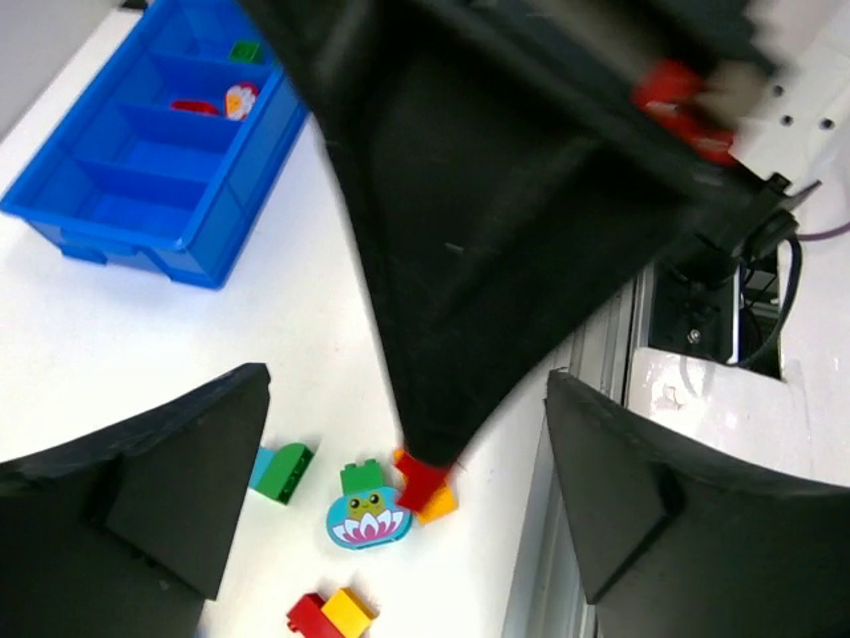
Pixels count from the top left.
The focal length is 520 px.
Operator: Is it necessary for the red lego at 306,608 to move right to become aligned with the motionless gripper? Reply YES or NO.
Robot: YES
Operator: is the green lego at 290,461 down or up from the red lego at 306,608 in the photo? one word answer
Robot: up
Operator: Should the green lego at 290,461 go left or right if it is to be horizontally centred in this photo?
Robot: right
